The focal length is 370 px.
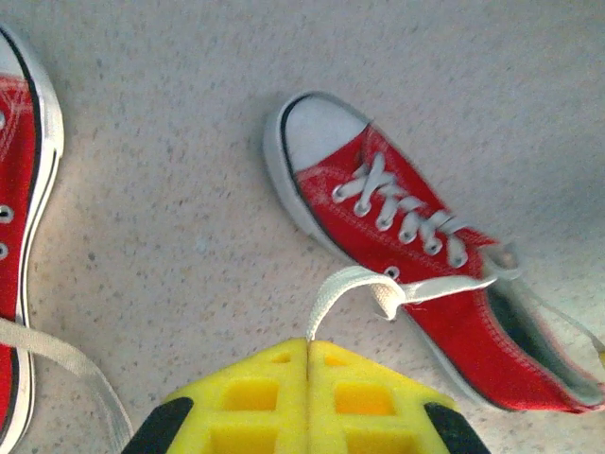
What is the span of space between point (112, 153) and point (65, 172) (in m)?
0.03

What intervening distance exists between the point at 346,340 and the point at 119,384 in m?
0.14

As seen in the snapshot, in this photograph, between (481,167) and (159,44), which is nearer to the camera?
(159,44)

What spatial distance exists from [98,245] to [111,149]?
6.6cm

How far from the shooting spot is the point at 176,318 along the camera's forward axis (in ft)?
0.72

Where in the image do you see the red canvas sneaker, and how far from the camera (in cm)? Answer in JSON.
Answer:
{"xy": [406, 255], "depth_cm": 21.8}

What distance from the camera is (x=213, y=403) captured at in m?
0.06

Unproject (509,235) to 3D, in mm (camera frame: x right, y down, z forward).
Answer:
(167, 7, 296)

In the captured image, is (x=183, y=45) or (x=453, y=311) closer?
(x=453, y=311)

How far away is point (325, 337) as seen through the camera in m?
0.24

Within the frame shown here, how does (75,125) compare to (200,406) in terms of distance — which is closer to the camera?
(200,406)

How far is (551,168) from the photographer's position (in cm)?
33.0

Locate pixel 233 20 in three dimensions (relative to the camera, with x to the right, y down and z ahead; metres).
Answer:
(-0.057, -0.169, 0.300)

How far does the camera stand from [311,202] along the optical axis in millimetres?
226

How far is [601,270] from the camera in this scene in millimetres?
306

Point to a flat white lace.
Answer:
[354,282]

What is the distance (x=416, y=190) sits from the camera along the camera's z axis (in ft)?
0.80

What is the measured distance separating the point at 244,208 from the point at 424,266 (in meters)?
0.12

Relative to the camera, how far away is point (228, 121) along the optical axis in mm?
270
